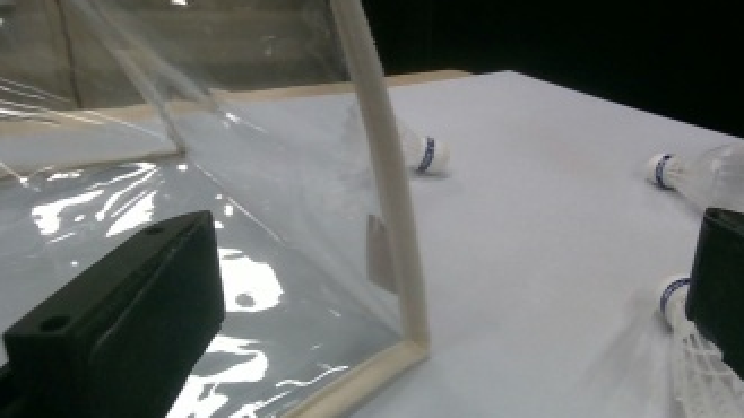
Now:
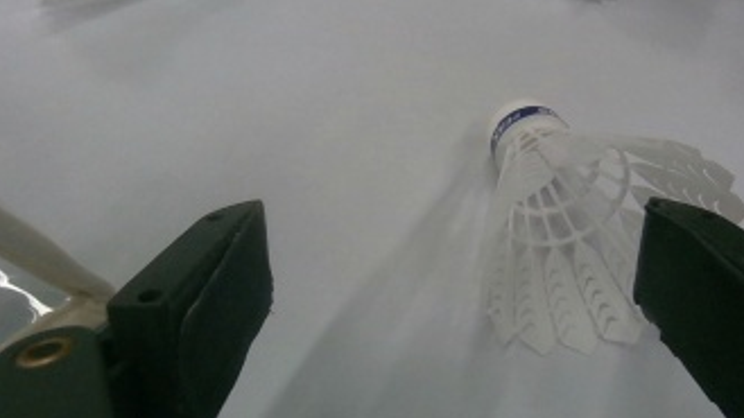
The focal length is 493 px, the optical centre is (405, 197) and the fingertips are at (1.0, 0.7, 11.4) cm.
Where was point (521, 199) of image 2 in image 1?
[687, 340]
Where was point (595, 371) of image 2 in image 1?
out of view
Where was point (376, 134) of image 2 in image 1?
[570, 286]
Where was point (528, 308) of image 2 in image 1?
[702, 410]
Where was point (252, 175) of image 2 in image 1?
[491, 297]
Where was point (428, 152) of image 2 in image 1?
[609, 302]
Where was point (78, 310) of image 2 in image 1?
[408, 347]
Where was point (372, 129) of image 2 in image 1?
[566, 283]
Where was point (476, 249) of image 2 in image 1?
[656, 368]
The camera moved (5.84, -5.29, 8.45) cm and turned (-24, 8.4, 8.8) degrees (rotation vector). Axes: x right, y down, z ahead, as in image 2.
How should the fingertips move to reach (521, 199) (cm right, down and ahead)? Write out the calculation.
Same point in image 1: (687, 340)
Lens distortion: small
Without the rotation = (687, 340) rotated by (24, -8.4, -8.8) degrees = (596, 91)
Parallax in y = 91 − 199 = -108 px
Pixels from centre = 91 − 197 = -106 px
Depth = (focal length × move down − pixels from centre × move ahead) ÷ parallax = (493 × (-5.29) − (-106) × 8.45) ÷ (-108) = (-2607.97 − (-895.7)) ÷ (-108) = -1712.27 ÷ (-108) = 15.9 cm
Right of the camera = (x − centre x) × depth ÷ focal length = (521 − 405) × 15.9 ÷ 493 = 3.7 cm
Down from the camera = (y − centre y) × depth ÷ focal length = (199 − 197) × 15.9 ÷ 493 = 0.1 cm
From the fingertips = (right, down, depth) − fingertips = (3.7, 0.1, 15.9) − (1.0, 0.7, 11.4) = (2.7, -0.6, 4.5) cm
Would the fingertips close on that exact spot? no
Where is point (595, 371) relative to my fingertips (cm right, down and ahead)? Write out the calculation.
Same point in image 1: out of view, so can't triangulate
Depth by eye ≈ 13.4 cm
Right of the camera = (x − centre x) × depth ÷ focal length = (595 − 405) × 13.4 ÷ 493 = 5.2 cm
Down from the camera = (y − centre y) × depth ÷ focal length = (371 − 197) × 13.4 ÷ 493 = 4.7 cm
From the fingertips = (right, down, depth) − fingertips = (5.2, 4.7, 13.4) − (1.0, 0.7, 11.4) = (4.2, 4.0, 2.0) cm
Would the fingertips close on that exact spot? no
